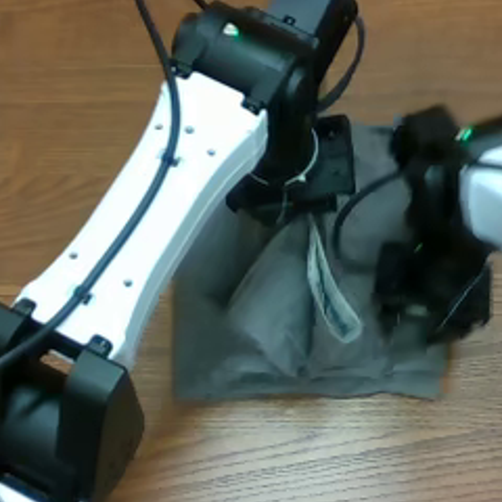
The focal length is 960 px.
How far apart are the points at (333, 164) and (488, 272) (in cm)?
20.3
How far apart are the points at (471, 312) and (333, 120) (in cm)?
21.0
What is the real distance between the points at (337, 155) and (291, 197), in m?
0.047
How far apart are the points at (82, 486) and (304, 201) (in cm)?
30.4
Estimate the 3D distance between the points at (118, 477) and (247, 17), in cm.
28.7
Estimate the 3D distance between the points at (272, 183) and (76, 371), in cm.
27.8
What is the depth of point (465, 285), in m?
0.794
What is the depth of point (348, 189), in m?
0.719
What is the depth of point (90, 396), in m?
0.480
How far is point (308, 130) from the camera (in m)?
0.689
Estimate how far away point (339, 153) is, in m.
0.730
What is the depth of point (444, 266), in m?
0.771
